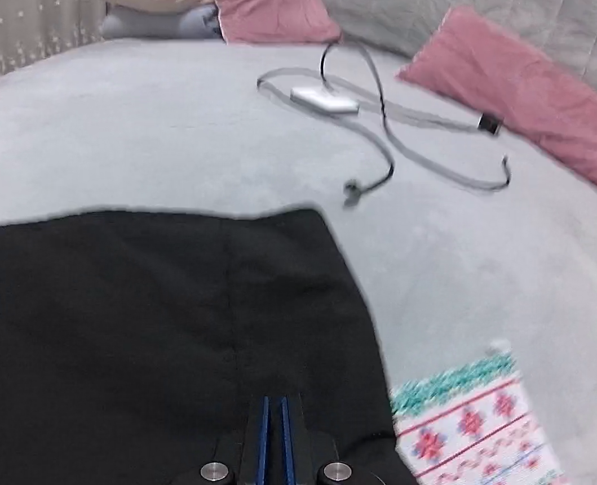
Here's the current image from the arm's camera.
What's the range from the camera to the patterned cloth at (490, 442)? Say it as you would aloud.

twelve centimetres

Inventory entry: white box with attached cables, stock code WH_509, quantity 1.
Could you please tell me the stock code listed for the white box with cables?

WH_509

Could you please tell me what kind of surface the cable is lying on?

A soft, light grey surface

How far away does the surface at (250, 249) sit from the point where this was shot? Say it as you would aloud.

eighteen centimetres

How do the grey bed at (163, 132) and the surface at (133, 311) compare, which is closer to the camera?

the surface at (133, 311)

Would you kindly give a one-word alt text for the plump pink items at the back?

Cushions

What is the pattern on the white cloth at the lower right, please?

Pink flowers and zigzag lines

